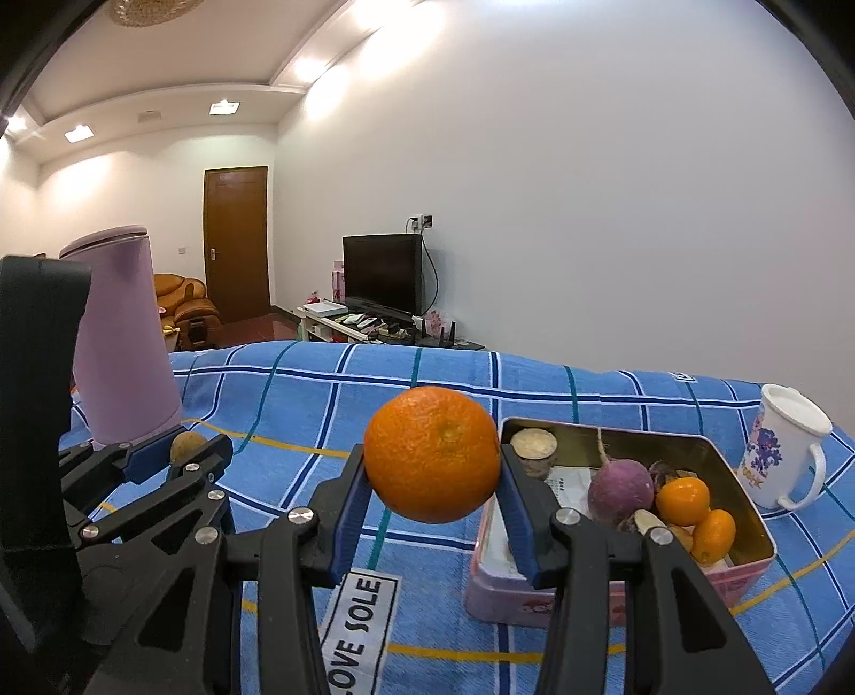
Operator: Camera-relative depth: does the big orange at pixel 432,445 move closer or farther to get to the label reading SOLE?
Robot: Farther.
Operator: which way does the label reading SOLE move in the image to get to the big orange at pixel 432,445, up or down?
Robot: Up.
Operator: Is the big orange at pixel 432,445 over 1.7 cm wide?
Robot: Yep.
